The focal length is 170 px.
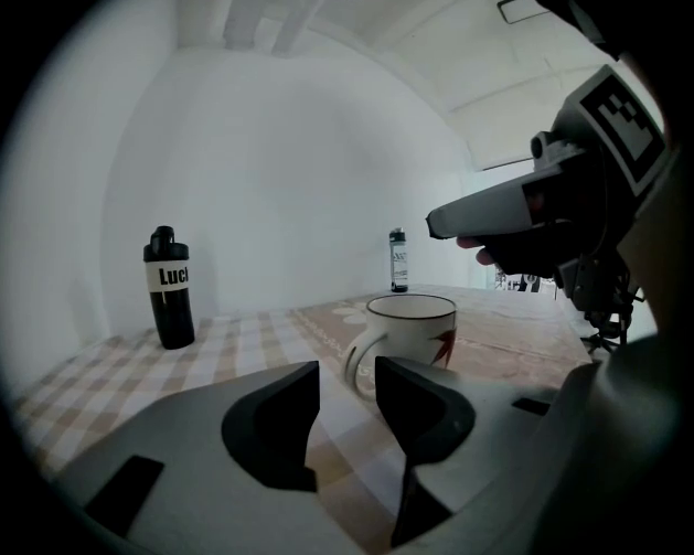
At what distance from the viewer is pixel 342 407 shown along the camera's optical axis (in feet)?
0.446

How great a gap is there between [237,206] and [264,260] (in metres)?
0.177

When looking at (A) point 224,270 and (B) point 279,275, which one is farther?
(B) point 279,275

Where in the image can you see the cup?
[410, 327]

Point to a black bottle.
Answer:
(170,289)

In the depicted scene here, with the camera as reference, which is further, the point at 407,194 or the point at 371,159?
the point at 407,194

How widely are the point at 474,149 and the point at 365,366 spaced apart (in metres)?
2.780

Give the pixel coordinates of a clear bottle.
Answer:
(401, 262)

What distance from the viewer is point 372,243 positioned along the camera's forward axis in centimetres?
67.5

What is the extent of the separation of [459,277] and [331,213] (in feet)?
3.881

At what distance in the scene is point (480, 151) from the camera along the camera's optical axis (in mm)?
1489

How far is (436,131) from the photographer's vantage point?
1.048m

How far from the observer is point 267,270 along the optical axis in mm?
464

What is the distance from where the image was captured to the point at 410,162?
2.700 ft

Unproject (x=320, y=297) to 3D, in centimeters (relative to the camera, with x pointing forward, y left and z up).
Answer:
(55.9, 9.0, -6.8)

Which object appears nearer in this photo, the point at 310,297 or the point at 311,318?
the point at 311,318

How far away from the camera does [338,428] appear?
11.2 centimetres

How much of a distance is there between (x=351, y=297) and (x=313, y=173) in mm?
472

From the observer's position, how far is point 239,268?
0.421m

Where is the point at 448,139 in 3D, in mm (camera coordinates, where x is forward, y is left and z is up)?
(1180, -988, 1345)
